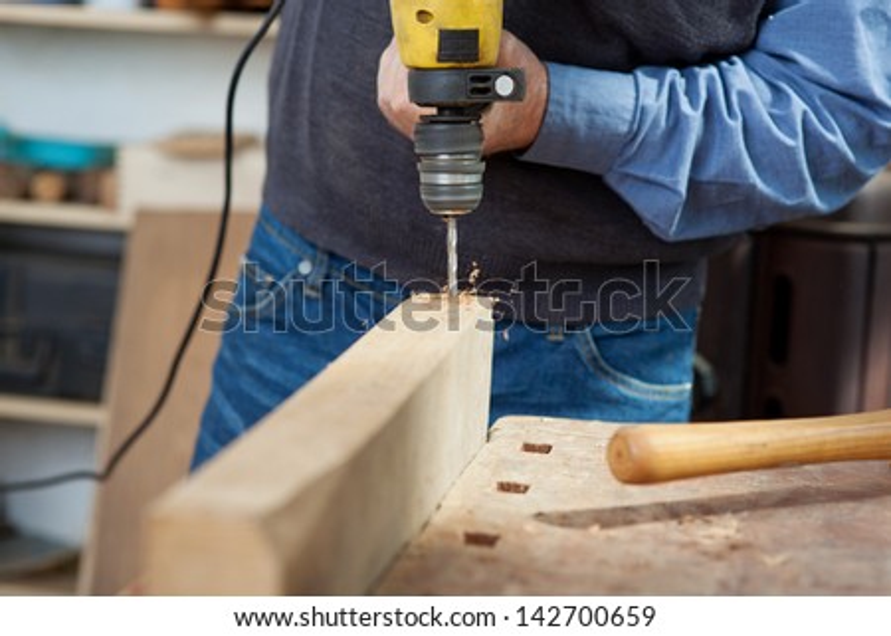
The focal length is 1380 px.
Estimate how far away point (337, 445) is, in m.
0.699
